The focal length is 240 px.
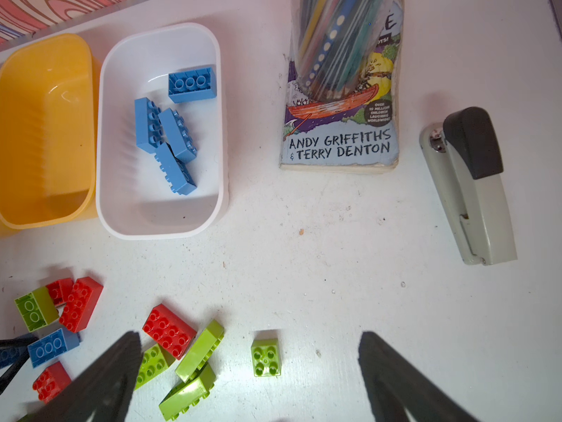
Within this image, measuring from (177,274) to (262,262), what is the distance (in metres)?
0.12

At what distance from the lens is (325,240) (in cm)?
30.6

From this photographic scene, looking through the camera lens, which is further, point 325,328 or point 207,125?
point 207,125

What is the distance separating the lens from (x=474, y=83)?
31.4cm

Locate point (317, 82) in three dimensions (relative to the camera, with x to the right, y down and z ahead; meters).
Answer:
(0.038, -0.134, 0.273)

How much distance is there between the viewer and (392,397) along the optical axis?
8.5cm

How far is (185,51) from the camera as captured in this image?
0.30 metres

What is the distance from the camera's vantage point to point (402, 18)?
0.29 m

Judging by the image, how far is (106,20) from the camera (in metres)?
0.36

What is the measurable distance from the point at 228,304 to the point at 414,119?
317 millimetres

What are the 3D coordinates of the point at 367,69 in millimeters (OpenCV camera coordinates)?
(95, -150, 284)

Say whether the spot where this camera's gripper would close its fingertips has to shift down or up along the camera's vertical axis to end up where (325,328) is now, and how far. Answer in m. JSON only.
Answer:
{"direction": "down", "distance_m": 0.083}

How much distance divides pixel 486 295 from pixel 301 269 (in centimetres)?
19.6

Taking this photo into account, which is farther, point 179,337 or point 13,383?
point 13,383

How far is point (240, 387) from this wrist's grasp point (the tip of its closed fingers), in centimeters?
25.9

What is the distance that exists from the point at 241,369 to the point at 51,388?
268mm

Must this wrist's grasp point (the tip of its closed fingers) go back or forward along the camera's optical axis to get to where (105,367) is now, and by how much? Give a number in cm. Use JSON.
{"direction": "back", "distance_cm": 2.7}

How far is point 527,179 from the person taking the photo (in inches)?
11.82

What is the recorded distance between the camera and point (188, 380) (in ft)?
0.89

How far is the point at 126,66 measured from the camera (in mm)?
298

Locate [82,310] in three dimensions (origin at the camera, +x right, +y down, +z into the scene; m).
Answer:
(-0.277, 0.131, 0.294)

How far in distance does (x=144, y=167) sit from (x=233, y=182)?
13.9 centimetres

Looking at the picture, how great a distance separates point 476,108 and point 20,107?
1.926 ft

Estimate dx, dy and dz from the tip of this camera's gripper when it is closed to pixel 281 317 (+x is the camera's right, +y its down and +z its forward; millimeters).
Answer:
(13, 74, 207)
